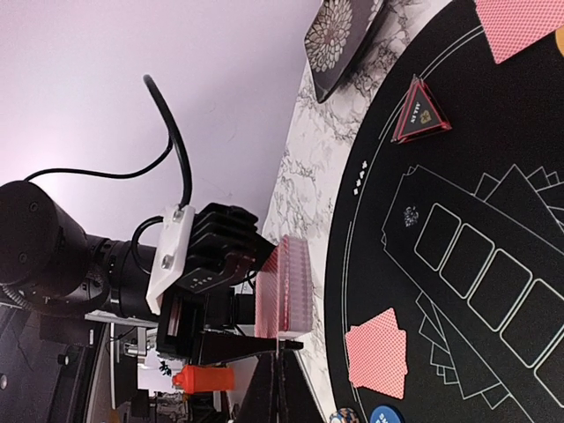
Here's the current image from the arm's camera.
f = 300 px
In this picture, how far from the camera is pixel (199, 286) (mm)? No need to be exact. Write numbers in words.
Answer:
one hundred forty-five millimetres
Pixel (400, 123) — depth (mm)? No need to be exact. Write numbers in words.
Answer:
two hundred sixty-one millimetres
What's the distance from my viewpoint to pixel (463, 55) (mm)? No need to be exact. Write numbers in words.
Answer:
one hundred ninety-three millimetres
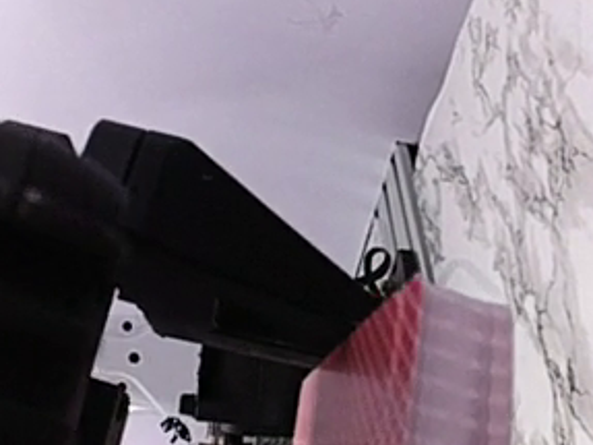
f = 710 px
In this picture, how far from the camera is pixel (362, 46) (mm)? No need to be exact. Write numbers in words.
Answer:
five hundred fifty-two millimetres
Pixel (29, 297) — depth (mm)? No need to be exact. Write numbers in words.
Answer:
thirty-four millimetres
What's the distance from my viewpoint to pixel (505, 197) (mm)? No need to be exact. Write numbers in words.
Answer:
three hundred fifty-six millimetres
